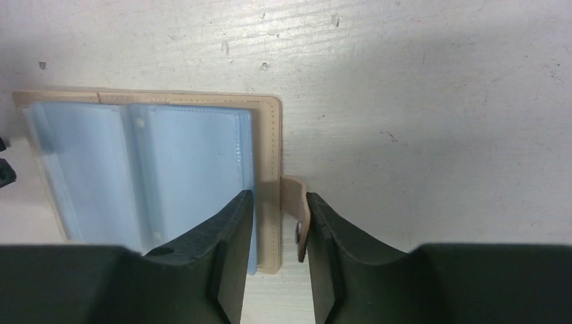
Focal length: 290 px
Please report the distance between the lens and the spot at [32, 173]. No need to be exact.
approximately 0.20 m
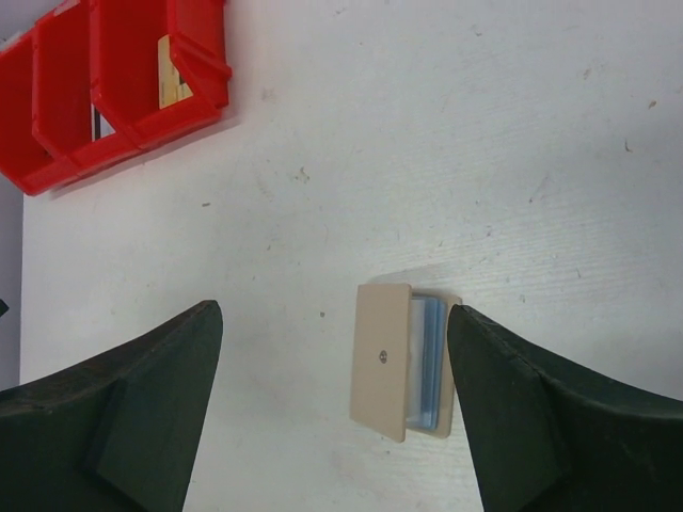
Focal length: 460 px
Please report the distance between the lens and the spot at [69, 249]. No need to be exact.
approximately 0.62 m
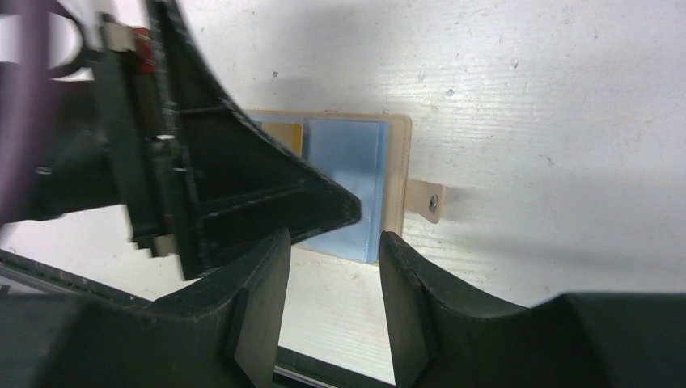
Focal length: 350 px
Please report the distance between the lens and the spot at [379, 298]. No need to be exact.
approximately 0.25 m
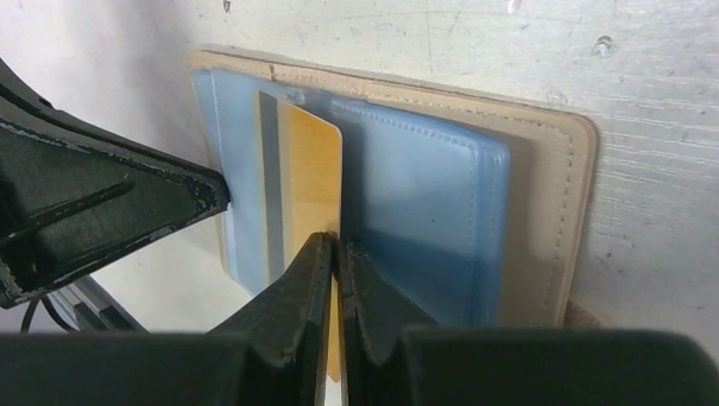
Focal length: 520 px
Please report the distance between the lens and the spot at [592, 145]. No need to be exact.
approximately 0.10 m
